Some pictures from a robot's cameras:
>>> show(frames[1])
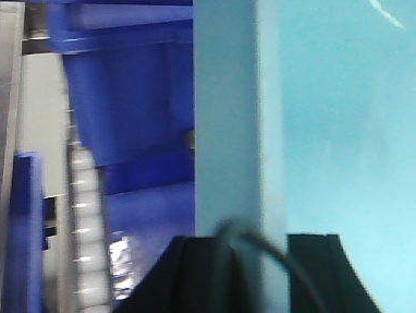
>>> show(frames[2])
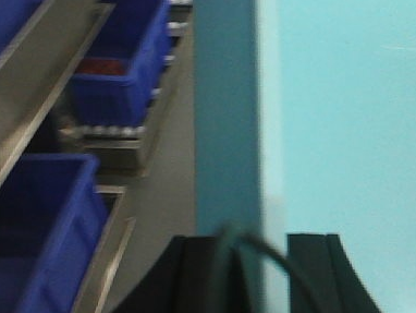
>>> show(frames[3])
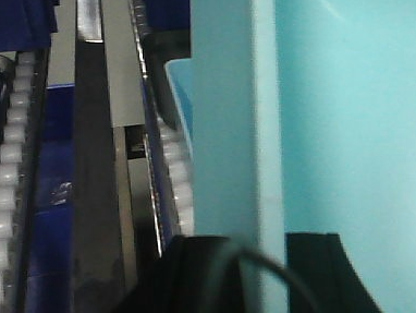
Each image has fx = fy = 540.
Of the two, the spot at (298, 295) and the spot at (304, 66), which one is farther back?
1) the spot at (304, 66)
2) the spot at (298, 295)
1

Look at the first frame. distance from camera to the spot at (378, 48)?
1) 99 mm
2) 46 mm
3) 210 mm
3

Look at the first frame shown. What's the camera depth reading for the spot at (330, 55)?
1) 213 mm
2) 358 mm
1

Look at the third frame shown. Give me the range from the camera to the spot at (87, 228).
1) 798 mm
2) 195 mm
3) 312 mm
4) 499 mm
4

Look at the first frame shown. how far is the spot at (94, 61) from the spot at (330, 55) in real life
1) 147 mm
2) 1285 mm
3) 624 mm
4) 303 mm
4

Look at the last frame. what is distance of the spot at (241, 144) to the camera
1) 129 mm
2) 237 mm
1

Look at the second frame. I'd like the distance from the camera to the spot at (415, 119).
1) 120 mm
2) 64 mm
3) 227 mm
3

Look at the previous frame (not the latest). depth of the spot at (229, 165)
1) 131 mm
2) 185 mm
1

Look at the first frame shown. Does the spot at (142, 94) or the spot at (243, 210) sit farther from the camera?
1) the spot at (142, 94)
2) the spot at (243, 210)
1

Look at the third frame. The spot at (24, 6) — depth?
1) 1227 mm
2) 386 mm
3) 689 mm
3

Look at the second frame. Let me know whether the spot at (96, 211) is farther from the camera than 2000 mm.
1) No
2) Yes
1

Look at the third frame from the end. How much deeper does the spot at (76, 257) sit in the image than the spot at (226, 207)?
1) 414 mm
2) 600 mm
1

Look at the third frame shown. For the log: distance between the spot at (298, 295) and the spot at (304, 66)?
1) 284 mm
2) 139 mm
2

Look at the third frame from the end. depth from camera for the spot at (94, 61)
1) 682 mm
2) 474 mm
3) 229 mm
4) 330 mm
2

